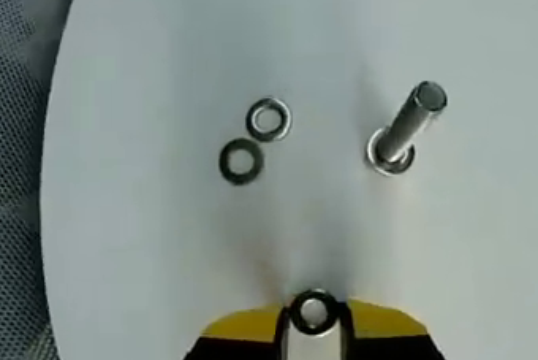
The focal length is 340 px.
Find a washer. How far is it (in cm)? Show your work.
Position in the image: (266, 105)
Endpoints: (246, 119), (290, 119)
Apparent span = 290 − 246 = 44 px
Physical span ≈ 1.9 cm
Distance = focal length × physical span ÷ apparent span = 340 × 1.9 ÷ 44 = 14.7 cm
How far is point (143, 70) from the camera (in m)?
0.153
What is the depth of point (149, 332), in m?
0.124
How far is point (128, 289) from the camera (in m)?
0.129
